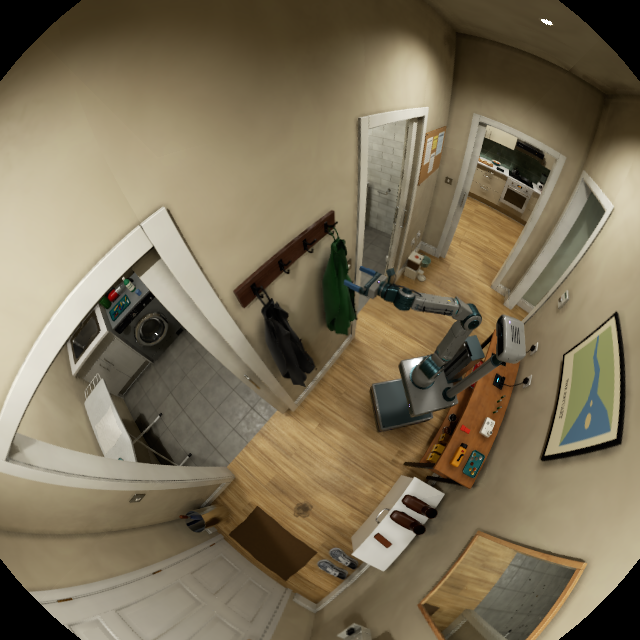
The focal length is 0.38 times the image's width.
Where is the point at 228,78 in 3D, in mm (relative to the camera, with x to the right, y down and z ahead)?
(-229, -603, 350)

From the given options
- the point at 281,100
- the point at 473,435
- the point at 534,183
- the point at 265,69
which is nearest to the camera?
the point at 265,69

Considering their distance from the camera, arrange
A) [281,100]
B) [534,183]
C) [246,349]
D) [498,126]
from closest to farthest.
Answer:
1. [281,100]
2. [246,349]
3. [498,126]
4. [534,183]

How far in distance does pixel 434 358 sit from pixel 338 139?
111.6cm

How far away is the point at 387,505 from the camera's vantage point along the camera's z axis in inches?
56.16

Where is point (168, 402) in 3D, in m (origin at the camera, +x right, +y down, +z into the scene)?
(-1.760, 0.958, 2.297)

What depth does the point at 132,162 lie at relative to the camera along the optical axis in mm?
327

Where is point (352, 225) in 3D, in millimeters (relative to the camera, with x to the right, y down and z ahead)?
(185, -539, 1293)

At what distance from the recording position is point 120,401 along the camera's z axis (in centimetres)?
220.0

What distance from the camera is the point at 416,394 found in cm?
127.0

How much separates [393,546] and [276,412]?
1614 millimetres

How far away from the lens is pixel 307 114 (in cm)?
60.9

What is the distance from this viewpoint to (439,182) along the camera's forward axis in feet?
7.565

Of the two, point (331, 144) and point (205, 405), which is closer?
point (331, 144)

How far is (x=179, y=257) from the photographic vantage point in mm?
560

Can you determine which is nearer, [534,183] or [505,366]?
[505,366]

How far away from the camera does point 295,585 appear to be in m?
1.229

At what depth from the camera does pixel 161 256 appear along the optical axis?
51.2 cm

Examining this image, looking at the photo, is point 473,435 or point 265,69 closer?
point 265,69

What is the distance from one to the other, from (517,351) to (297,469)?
2.006m

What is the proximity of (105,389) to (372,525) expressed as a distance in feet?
8.224

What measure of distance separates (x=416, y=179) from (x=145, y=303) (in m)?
2.934

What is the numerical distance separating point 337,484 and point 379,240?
125.84 inches
